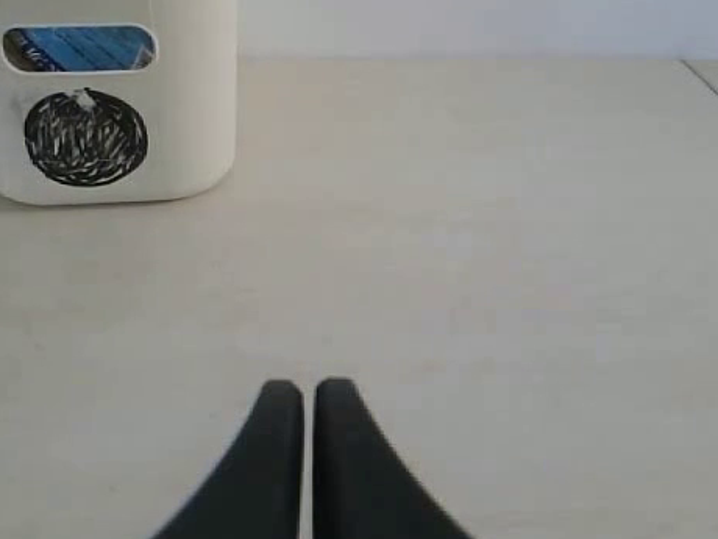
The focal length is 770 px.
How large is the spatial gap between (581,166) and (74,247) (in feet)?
1.094

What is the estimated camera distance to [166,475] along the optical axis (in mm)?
317

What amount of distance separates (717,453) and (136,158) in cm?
33.0

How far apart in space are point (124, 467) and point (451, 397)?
14.6cm

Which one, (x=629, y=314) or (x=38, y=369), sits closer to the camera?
(x=38, y=369)

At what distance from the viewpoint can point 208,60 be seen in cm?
42.2

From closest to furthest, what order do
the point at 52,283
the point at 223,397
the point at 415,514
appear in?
the point at 415,514 < the point at 223,397 < the point at 52,283

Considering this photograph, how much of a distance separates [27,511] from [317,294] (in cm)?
17.3

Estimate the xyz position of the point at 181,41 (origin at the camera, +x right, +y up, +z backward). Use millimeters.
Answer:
(-94, 121, -400)

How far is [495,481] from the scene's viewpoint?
1.063 feet

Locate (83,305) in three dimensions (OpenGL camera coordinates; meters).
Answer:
(-0.143, -0.019, -0.394)

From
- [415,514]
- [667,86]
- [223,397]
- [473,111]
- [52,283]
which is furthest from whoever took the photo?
[667,86]

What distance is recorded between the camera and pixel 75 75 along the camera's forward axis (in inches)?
15.71

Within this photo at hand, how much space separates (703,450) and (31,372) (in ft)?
0.984

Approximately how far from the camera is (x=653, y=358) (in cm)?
38.6

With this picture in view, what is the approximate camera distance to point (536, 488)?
1.060 ft

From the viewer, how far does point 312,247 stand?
443 millimetres

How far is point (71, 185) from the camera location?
44.7cm

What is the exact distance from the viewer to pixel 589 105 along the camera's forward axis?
0.606 metres

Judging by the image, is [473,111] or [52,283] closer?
[52,283]

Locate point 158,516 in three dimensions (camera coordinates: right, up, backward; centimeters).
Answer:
(-7.8, -9.5, -30.2)

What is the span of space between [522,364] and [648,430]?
0.060 metres
